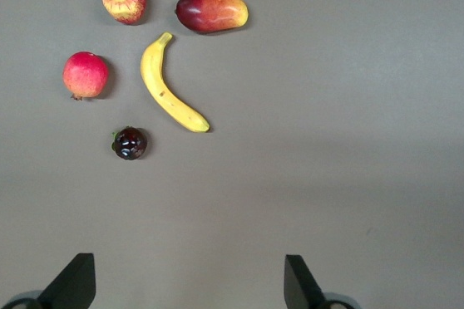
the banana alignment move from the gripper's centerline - left 5 centimeters; up 10 centimeters
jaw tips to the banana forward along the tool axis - 43 centimeters
